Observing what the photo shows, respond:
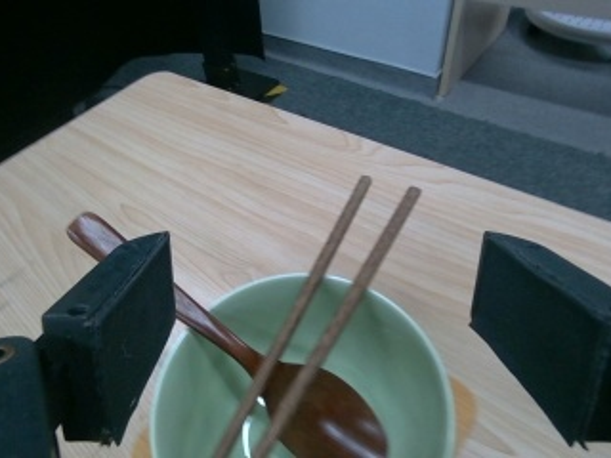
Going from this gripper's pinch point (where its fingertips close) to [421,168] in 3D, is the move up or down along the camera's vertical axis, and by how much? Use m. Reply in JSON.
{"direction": "up", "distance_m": 0.057}

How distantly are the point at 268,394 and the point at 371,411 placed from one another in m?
0.052

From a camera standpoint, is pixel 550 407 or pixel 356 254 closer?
pixel 550 407

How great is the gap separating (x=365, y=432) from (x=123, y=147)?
34.5 centimetres

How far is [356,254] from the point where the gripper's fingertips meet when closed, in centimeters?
19.0

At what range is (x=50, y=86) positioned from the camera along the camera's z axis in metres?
1.285

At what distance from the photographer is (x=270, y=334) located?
8.53 inches

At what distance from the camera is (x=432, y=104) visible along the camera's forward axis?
1.427m

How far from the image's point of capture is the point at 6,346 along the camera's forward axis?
2.35 inches

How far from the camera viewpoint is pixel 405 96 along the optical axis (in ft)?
4.814

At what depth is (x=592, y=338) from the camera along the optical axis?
0.065 meters

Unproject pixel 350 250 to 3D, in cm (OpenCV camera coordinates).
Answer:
(3.2, 1.6, 30.2)

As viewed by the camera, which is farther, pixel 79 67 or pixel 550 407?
pixel 79 67

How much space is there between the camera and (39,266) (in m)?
0.312

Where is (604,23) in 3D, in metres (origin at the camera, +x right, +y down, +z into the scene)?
(1.036, -0.713, 1.471)

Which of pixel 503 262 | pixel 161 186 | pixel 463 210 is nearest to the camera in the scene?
pixel 503 262

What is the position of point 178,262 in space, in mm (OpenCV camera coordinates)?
(-95, 25, 306)

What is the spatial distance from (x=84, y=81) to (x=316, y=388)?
151.1cm

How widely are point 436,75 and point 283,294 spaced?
4.596ft

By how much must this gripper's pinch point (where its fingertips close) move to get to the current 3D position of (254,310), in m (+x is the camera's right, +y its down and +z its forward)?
(-0.030, 0.035, 0.097)

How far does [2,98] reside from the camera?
1.182 meters

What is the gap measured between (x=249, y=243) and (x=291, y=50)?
5.126 ft

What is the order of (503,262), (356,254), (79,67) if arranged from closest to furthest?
(503,262) < (356,254) < (79,67)

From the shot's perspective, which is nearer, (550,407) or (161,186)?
(550,407)

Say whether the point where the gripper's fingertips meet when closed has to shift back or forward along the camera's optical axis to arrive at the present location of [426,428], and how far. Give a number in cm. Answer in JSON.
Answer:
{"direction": "forward", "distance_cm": 6.3}

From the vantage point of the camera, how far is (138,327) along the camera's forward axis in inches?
2.92

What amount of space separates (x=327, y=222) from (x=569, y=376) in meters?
0.255
